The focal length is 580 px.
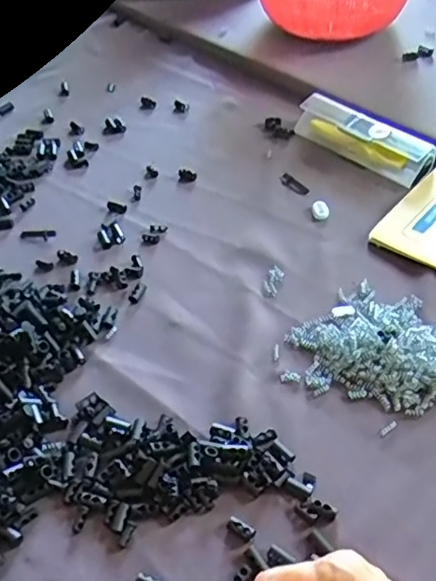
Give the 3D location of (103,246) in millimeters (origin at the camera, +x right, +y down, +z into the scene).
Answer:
(-107, -41, 566)

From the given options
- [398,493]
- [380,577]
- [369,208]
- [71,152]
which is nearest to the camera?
[380,577]

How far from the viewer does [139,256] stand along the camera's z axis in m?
0.549

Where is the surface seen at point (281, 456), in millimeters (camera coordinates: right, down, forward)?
(45, 116, 393)

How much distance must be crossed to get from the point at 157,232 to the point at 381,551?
1.158 feet

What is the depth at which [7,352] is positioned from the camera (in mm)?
463

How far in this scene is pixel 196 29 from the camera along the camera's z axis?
0.831 meters

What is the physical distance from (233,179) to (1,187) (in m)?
0.241

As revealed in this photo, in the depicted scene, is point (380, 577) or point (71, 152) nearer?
point (380, 577)

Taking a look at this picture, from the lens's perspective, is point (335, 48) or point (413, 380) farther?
point (335, 48)

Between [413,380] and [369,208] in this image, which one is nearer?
[413,380]

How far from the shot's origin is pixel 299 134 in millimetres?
662

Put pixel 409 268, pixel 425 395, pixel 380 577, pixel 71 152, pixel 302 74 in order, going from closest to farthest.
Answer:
pixel 380 577 < pixel 425 395 < pixel 409 268 < pixel 71 152 < pixel 302 74

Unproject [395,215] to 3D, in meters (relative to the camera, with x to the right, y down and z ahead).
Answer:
(0.172, -0.073, 0.553)

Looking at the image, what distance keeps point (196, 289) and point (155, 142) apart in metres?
0.238

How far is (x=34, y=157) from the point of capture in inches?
26.45

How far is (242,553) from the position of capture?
354 millimetres

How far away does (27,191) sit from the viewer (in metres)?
0.632

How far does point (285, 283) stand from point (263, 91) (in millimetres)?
329

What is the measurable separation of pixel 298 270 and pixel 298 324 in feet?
0.225

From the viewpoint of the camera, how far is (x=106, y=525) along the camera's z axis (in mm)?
379

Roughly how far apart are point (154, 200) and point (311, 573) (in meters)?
0.421

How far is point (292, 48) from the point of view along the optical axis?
76.9cm
